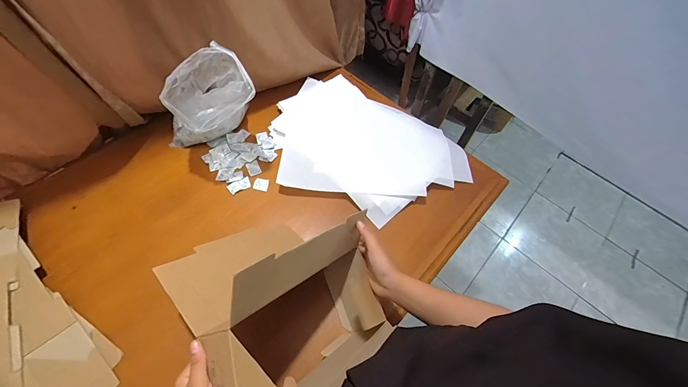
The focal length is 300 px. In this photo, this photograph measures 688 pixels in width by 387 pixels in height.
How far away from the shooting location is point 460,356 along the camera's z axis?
242 millimetres

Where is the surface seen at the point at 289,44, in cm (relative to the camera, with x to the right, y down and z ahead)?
(-13.5, -37.0, 73.4)

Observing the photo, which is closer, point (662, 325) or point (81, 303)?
point (81, 303)

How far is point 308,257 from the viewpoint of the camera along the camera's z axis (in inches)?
18.86

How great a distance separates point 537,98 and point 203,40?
82.6 centimetres

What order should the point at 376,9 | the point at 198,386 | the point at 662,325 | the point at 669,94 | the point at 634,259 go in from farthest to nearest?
1. the point at 376,9
2. the point at 634,259
3. the point at 662,325
4. the point at 669,94
5. the point at 198,386

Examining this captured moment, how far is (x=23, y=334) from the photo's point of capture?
486 millimetres

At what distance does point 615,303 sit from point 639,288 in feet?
0.400

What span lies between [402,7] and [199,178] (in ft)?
3.635

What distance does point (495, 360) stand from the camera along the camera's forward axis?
0.230 m

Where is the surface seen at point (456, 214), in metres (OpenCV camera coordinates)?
(0.263, 0.049, 0.691)

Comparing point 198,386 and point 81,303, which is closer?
point 198,386

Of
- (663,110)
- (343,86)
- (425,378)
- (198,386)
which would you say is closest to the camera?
(425,378)

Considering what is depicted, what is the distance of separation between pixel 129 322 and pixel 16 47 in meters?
0.482

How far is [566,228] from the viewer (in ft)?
4.678

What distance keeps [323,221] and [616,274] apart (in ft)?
4.712

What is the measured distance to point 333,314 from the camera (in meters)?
0.561

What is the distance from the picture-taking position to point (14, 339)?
0.477 m

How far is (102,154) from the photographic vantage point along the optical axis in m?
0.737

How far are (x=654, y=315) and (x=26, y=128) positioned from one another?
6.778 feet

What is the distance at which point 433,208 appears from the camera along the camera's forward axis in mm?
688

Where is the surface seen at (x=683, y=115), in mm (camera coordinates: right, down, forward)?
(525, -120, 457)

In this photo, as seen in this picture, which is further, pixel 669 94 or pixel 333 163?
pixel 333 163
